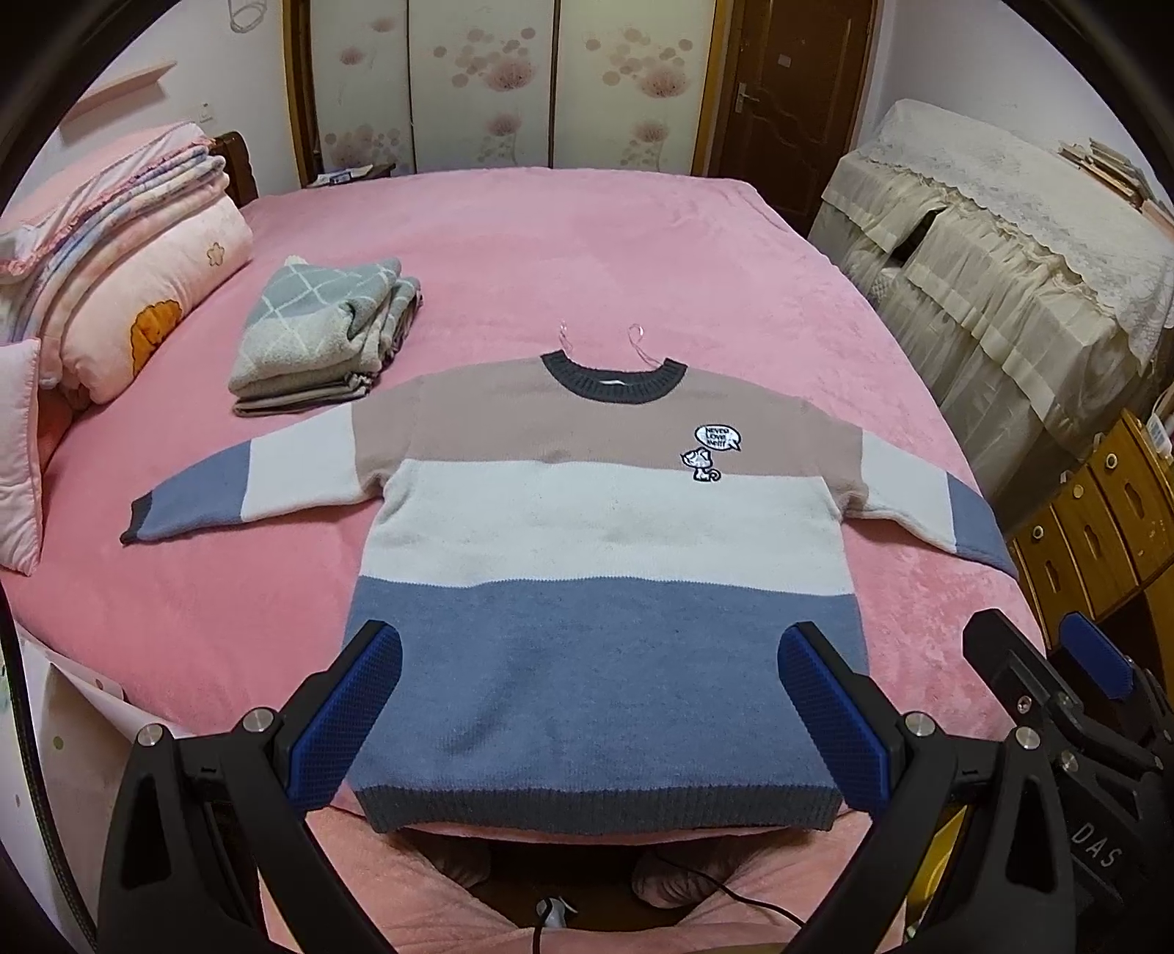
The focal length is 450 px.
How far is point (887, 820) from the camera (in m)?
0.04
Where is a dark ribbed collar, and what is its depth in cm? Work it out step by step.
Position in the image: (588, 382)
Edges: (550, 373), (678, 384)
Apparent span = √((678 − 550)² + (384 − 373)²) = 128 px
True span ≈ 15.2 cm
Depth = focal length × true span / apparent span = 450 × 15.2 / 128 = 53.4 cm
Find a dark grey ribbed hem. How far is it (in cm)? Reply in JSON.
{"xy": [731, 806], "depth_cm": 27.2}
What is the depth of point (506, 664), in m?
0.32
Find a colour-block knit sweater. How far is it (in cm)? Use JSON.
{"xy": [593, 558], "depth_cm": 37.7}
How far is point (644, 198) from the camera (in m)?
1.05
